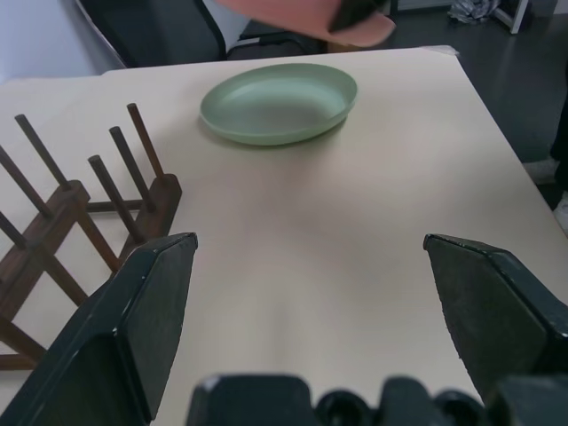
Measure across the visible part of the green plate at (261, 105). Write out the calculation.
True size ~ 18.2 cm
Edge pixels: (199, 111), (355, 98)
Apparent size = sqrt((355 - 199)**2 + (111 - 98)**2) = 157 px
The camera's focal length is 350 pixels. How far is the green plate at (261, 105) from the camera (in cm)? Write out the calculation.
Depth = focal length * true size / apparent size = 350 * 18.2 / 157 = 40.6 cm
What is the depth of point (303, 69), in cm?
48.1
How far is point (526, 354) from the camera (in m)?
0.064
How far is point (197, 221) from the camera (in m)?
0.303
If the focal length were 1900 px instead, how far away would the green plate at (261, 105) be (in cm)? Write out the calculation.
Depth = focal length * true size / apparent size = 1900 * 18.2 / 157 = 220.3 cm
